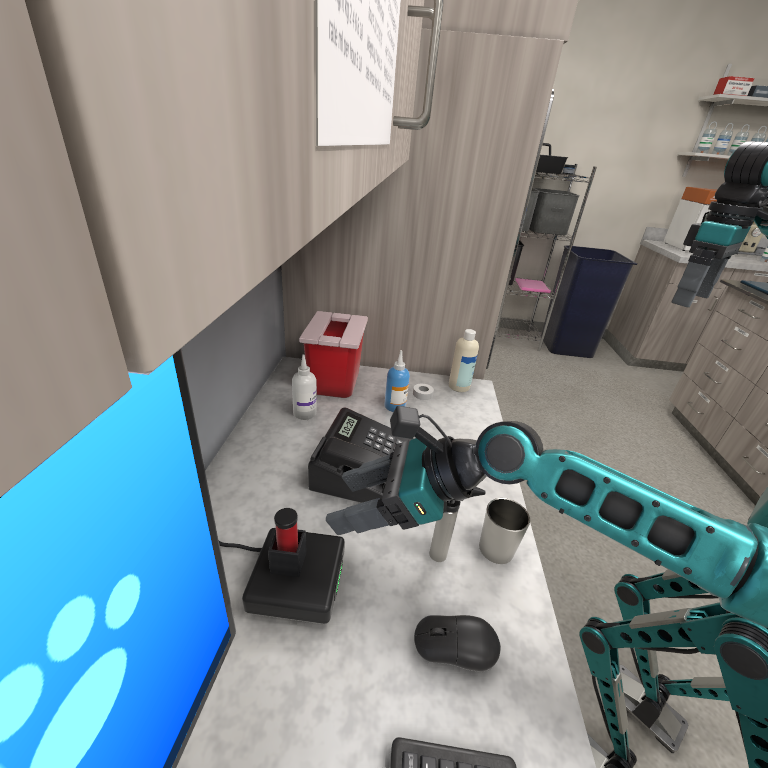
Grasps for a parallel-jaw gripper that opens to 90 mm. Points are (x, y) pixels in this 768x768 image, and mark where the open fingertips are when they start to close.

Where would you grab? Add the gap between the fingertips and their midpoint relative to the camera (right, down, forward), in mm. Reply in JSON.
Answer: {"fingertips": [[477, 515], [531, 539]], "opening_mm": 88, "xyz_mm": [193, 230, 656]}

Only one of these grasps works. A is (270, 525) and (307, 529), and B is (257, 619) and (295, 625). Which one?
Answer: A

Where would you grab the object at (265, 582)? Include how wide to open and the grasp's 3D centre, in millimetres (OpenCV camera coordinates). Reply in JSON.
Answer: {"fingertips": [[258, 543], [314, 525]], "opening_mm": 75, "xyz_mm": [-129, 201, 545]}

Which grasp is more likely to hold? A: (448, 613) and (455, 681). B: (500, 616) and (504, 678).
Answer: A

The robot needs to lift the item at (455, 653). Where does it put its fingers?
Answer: [[456, 612], [461, 685]]

